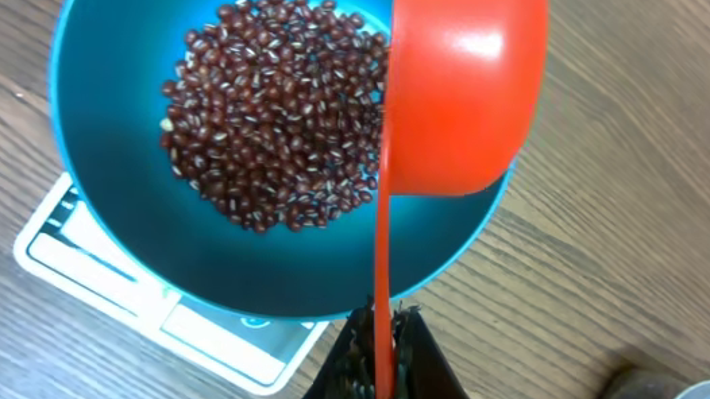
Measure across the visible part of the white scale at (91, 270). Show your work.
Physical size ≈ 15.2 cm
Edge pixels: (33, 215), (300, 365)
Size in pixels = √((300 − 33)² + (365 − 215)²) = 306 px
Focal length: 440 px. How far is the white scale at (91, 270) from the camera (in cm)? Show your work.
Depth = focal length × physical size ÷ size in pixels = 440 × 15.2 ÷ 306 = 21.9 cm
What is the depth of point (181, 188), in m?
0.18
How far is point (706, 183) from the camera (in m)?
0.33
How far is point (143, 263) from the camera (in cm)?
14.5
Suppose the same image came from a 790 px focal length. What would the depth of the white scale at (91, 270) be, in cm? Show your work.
Depth = focal length × physical size ÷ size in pixels = 790 × 15.2 ÷ 306 = 39.2 cm
